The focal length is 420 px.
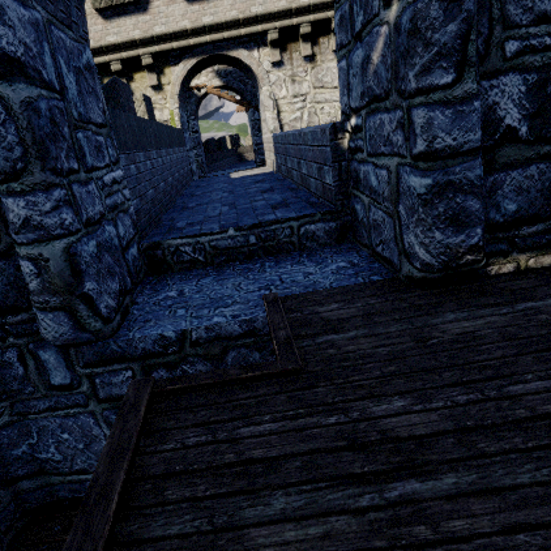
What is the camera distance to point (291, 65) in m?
14.3

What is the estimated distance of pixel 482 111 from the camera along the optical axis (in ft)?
11.7

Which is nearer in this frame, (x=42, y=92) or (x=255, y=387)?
(x=255, y=387)

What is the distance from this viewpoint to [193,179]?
1490 centimetres

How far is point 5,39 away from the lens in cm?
286

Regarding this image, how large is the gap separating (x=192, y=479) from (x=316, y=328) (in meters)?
1.72

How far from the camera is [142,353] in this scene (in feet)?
12.6

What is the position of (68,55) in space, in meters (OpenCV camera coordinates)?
(-1.99, -2.08, 4.01)

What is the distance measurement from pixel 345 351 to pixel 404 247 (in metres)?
1.41

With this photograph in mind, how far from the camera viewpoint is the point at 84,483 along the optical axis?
4.22 meters

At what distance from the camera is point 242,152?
3242 cm

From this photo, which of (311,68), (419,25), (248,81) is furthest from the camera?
(248,81)

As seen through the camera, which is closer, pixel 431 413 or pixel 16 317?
pixel 431 413

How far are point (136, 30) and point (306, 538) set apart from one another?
48.8ft

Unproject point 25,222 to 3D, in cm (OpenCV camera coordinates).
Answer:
(-196, -41, 313)

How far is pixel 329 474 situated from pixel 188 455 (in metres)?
0.75

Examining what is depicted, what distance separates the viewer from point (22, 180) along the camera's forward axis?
3.04m

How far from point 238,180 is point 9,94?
9.10m

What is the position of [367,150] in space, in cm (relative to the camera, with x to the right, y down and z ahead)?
(93, -127, 460)

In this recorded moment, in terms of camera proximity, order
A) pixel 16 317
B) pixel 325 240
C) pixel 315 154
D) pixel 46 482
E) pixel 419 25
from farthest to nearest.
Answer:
pixel 315 154
pixel 325 240
pixel 46 482
pixel 16 317
pixel 419 25

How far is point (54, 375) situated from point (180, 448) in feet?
7.49

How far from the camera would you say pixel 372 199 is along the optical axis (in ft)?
15.3

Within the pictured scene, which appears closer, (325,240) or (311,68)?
(325,240)
